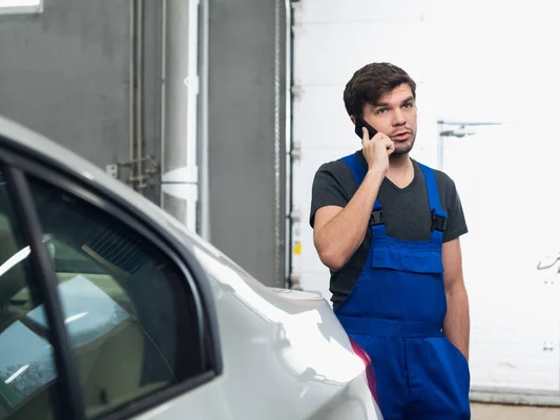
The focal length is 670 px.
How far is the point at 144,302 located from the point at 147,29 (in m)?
4.93

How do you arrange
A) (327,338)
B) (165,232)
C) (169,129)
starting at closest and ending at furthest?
(165,232) → (327,338) → (169,129)

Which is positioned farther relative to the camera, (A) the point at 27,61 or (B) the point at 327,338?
(A) the point at 27,61

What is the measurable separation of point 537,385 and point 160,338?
4.61 meters

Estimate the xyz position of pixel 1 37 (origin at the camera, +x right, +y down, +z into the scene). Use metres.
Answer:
(-2.38, -1.48, 5.72)

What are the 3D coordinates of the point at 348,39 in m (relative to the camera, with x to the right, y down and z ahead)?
(0.52, -1.31, 5.14)

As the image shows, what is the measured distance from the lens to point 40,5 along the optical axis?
5.66m

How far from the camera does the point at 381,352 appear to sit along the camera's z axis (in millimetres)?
1943

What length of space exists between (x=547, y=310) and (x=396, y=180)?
3.38 metres

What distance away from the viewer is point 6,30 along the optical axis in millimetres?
5710

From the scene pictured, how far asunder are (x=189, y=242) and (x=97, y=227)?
18cm

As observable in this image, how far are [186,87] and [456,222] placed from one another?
10.6ft

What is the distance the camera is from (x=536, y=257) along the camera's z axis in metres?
5.03

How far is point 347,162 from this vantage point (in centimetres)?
219

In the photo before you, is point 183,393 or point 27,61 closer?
point 183,393

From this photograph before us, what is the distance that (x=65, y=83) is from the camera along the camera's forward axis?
5.64m

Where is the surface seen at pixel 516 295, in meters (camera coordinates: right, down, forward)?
(1.77, 0.64, 5.03)

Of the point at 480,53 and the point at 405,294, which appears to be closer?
the point at 405,294

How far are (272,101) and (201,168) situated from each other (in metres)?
0.78

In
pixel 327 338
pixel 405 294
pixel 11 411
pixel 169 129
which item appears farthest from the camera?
pixel 169 129

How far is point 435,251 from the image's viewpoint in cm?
206

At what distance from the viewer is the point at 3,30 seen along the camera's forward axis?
5718mm

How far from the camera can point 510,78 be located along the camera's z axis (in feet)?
16.6
